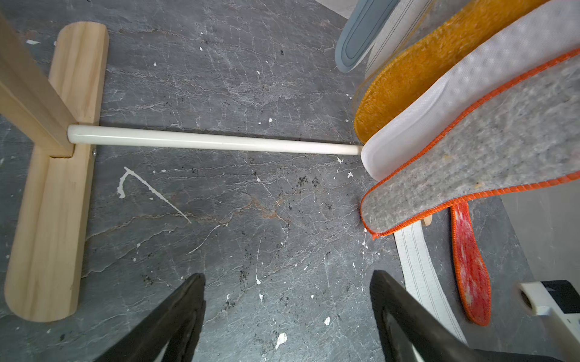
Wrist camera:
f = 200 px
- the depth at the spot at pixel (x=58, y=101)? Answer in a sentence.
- The distance from the camera to the spot at pixel (x=58, y=101) is 0.131 meters.
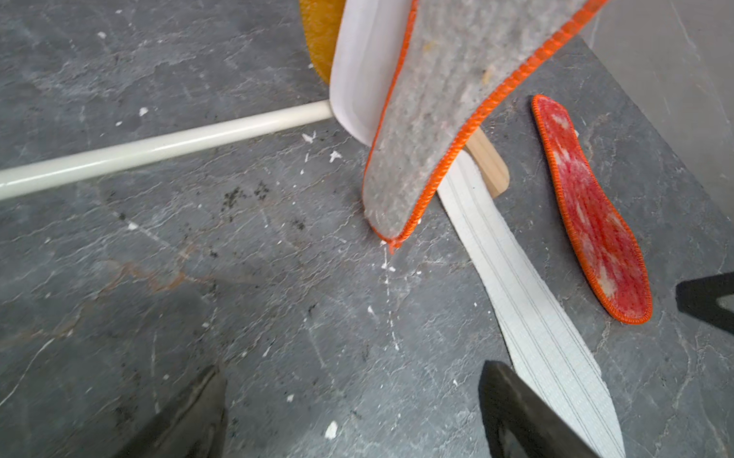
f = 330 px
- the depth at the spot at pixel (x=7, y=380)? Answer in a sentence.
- The distance from the camera to the spot at pixel (x=7, y=380) is 0.142 meters.
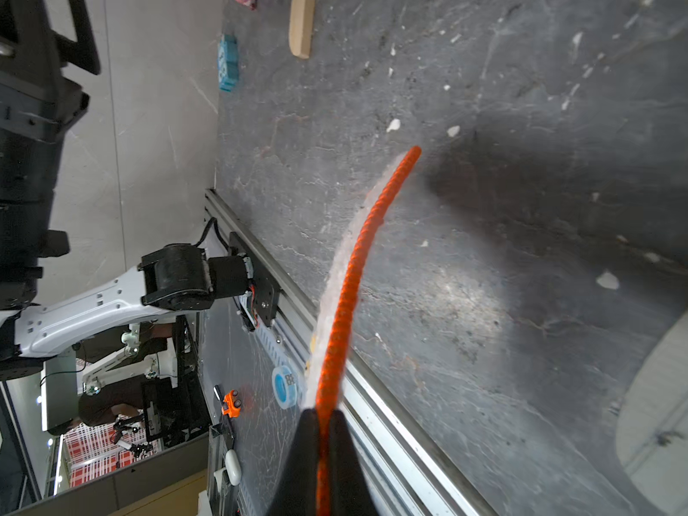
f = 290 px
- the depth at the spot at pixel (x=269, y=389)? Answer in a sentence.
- The distance from the camera to the spot at pixel (x=269, y=389) is 0.465 meters.
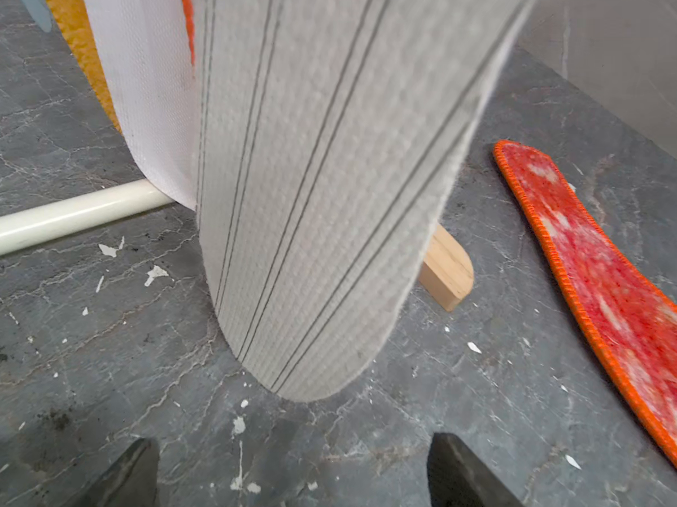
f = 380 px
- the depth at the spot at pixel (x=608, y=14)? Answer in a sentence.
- The distance from the camera to the spot at pixel (x=608, y=14) is 0.489 meters.
